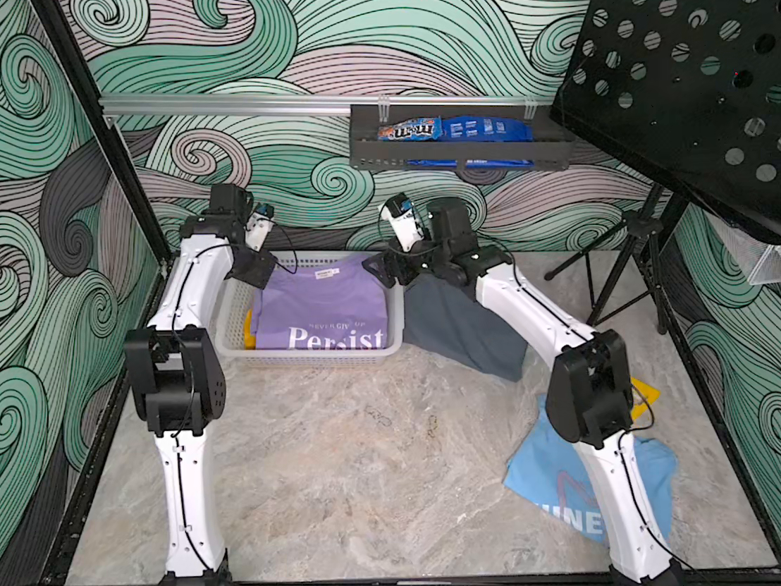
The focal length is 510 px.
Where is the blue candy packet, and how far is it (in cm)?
(474, 128), 93.7 cm
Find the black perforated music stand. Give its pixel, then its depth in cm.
(715, 74), 66.0 cm
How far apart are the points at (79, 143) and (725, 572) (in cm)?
132.7
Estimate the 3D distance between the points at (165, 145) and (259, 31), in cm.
32.6
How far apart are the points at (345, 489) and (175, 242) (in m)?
0.748
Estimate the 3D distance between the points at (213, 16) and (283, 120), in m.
0.222
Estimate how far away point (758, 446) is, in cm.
92.8
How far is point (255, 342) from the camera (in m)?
0.985
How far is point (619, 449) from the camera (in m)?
0.635
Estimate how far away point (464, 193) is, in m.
1.170
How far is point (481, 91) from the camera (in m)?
0.971
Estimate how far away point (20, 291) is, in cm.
78.8
